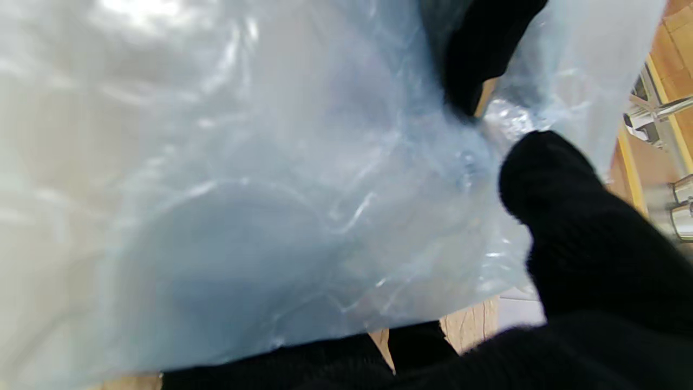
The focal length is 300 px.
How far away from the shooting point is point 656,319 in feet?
0.15

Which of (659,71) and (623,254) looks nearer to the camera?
(623,254)

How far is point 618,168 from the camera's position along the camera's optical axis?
1.213 ft

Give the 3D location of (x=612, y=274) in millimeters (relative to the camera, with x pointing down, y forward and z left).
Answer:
(14, 52, -47)

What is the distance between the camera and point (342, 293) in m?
0.10

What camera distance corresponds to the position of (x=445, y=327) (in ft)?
0.94

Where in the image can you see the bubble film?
(244, 189)

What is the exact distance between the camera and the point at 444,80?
0.12 meters

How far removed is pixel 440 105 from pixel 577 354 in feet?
0.30

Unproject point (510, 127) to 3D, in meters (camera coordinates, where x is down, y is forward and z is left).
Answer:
(-0.029, 0.125, -0.070)

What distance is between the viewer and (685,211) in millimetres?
301

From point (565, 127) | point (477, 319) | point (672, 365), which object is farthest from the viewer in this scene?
point (477, 319)

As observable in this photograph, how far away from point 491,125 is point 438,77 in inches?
1.22

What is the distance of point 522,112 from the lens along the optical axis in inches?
4.87

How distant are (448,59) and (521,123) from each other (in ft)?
0.14

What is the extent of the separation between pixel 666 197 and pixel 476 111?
14.29 inches

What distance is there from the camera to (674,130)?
0.34 metres

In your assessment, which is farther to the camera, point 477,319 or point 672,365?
point 477,319
